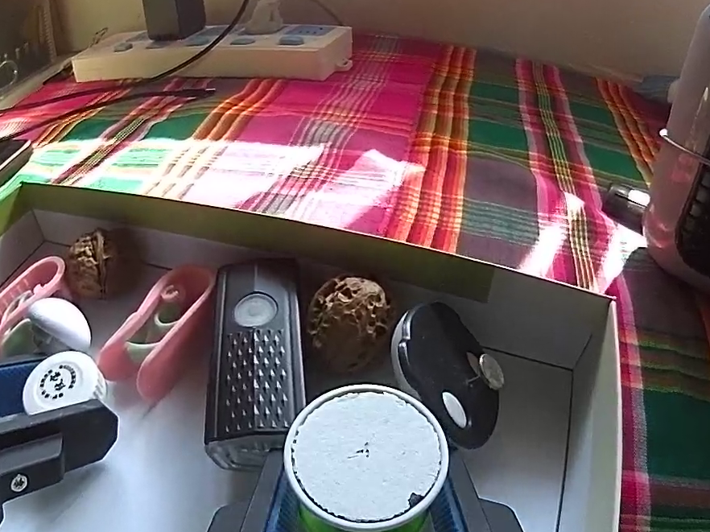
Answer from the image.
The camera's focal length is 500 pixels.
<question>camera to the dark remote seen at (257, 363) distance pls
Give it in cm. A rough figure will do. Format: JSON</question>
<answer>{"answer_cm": 13}</answer>
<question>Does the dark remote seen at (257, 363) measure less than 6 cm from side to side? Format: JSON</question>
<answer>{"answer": true}</answer>
